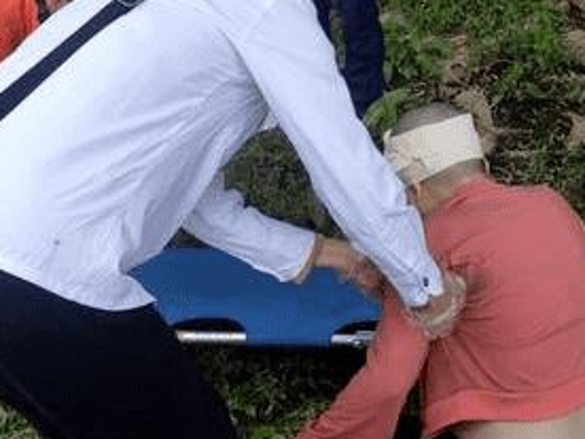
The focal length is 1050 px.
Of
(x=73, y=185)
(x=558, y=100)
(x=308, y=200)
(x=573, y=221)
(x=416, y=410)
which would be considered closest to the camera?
(x=73, y=185)

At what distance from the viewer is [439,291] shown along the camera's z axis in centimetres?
220

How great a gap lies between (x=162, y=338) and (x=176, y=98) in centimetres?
46

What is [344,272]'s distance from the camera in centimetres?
269

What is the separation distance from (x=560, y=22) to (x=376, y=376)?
370 cm

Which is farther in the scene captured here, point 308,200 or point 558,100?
point 558,100

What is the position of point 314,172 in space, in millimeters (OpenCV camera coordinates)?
(44, -91, 2021)

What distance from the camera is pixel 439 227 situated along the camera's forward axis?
7.95 ft

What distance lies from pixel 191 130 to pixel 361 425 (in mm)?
891

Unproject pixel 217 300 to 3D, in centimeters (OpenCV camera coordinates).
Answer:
(-24, 26, 344)

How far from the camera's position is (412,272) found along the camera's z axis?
7.00 feet

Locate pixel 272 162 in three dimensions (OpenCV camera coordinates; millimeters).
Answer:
(-82, -240, 4353)

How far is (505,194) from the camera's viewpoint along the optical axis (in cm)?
241

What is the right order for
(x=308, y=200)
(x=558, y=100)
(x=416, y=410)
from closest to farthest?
1. (x=416, y=410)
2. (x=308, y=200)
3. (x=558, y=100)

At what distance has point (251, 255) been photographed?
2710 mm

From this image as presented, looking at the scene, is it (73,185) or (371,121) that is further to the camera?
(371,121)

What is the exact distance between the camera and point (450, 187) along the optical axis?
98.3 inches

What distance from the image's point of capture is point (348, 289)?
3425mm

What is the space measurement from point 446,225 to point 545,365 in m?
0.38

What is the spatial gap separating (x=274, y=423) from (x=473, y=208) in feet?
3.94

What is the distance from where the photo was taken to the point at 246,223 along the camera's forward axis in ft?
8.72

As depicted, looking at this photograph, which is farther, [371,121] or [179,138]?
[371,121]

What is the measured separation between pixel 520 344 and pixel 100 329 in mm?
949
